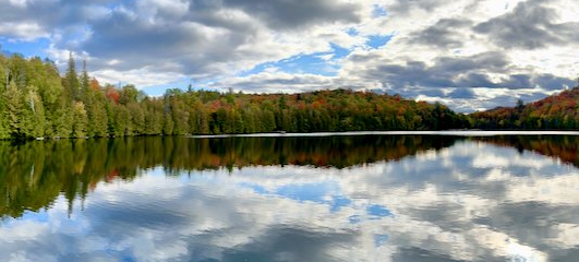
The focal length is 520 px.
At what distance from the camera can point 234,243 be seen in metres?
21.9

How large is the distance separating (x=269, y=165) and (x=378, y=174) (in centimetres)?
1465

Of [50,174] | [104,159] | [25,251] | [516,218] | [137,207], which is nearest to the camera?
[25,251]

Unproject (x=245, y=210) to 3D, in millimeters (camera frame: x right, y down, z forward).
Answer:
(-2465, 4546, 29891)

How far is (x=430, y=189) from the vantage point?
36.7 meters

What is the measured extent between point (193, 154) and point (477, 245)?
202 feet

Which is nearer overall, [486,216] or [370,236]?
[370,236]

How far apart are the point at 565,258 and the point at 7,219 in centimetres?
2640

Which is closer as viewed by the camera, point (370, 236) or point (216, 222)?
point (370, 236)

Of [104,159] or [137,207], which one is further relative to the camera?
[104,159]

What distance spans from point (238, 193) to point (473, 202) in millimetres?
15764

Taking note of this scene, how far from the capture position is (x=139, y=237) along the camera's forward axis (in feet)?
77.1

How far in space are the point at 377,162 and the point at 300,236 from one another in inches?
1502

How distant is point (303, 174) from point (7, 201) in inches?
931

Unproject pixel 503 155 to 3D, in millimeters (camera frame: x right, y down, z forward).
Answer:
(29554, 3379, 69665)

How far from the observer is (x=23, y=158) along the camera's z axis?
6466 cm

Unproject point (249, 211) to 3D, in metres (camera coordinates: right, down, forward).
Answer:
(-2.25, 4.55, 29.53)

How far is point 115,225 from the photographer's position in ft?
86.3

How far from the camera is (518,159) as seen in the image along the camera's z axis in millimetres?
62222

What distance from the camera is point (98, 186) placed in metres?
40.9

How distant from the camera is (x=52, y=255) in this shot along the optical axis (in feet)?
68.2

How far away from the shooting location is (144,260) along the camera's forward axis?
64.9ft

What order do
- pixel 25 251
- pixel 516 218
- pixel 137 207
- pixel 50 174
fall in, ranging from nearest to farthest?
pixel 25 251, pixel 516 218, pixel 137 207, pixel 50 174
